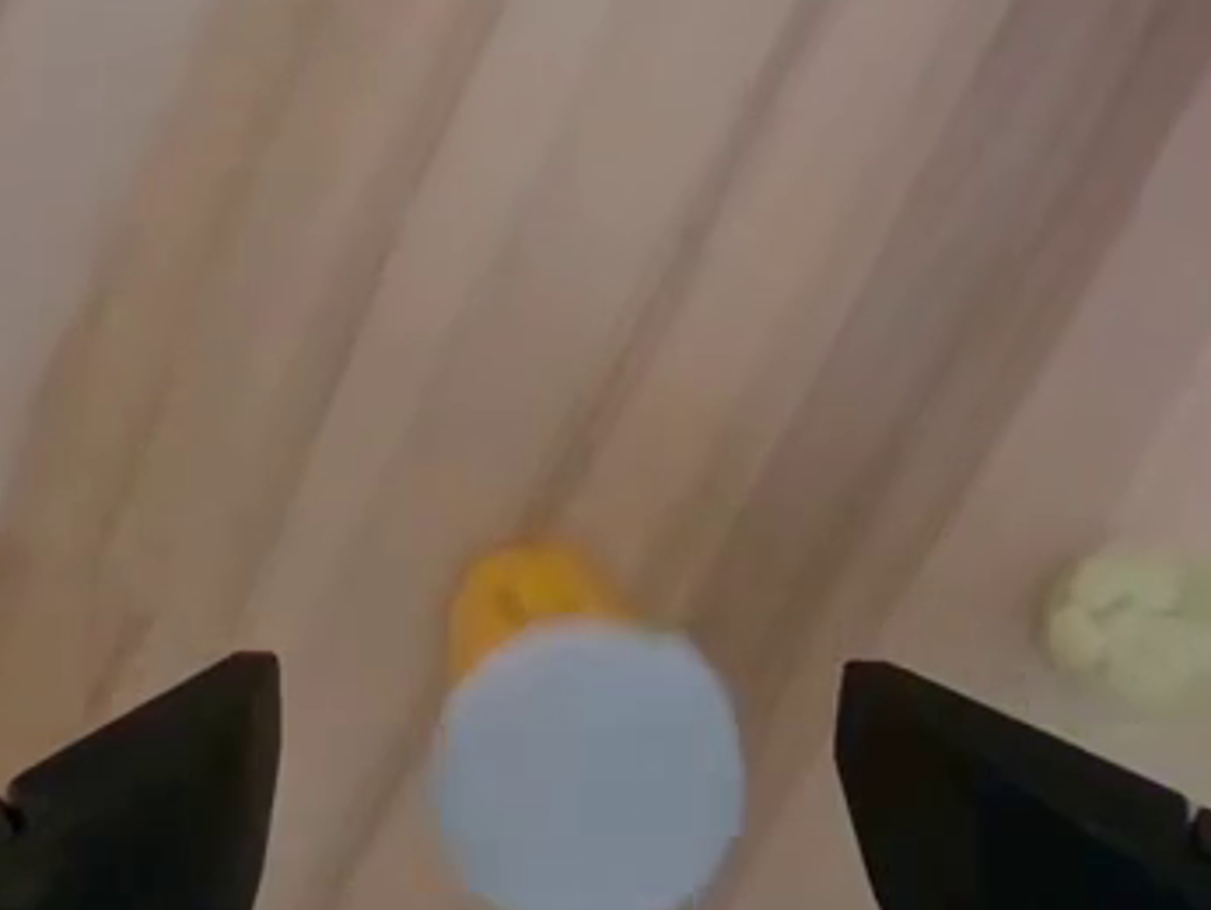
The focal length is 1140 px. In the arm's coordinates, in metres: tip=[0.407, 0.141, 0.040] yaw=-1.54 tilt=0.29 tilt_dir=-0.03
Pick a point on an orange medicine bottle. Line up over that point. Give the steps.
Orange medicine bottle: at (582, 771)
Where the gripper would land: (582, 723)
Error right in the image ≈ -0.002 m
Error up in the image ≈ 0.000 m
Image right, in the arm's axes = (cos(yaw), sin(yaw)) = (cos(-1.54), sin(-1.54)) = (0.031, -1.000)
Image up, in the arm's axes = (-sin(yaw), cos(yaw)) = (1.000, 0.031)
Move = error right × image right + error up × image up = -0.002 × (0.031, -1.000) + 0.000 × (1.000, 0.031) = (0.000, 0.002) m
Goal = tip + move = (0.407, 0.141) + (0.000, 0.002) = (0.407, 0.143) m
Length of the move = √(0.000² + 0.002²) = 0.002 m
Lined up already (within 0.02 m)? 0.002 < 0.02, so yes
